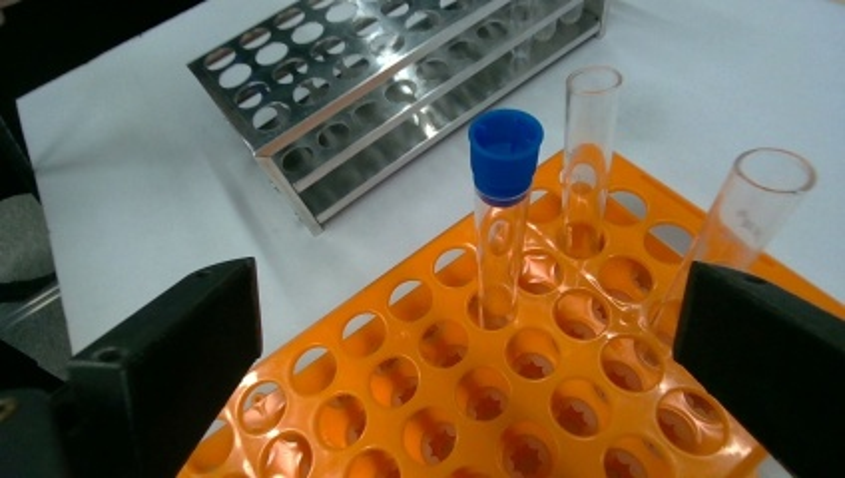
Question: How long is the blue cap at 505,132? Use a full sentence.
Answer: End to end, the blue cap at 505,132 spans about 2.2 cm.

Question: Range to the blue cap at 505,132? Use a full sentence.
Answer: The z-distance from the camera to the blue cap at 505,132 is 9.6 cm.

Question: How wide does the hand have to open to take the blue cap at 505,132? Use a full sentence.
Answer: Width-wise, the blue cap at 505,132 comes in at 1.4 cm.

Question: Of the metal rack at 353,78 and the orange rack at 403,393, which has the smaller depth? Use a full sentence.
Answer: Depth-wise, of the metal rack at 353,78 and the orange rack at 403,393, the nearer is the orange rack.

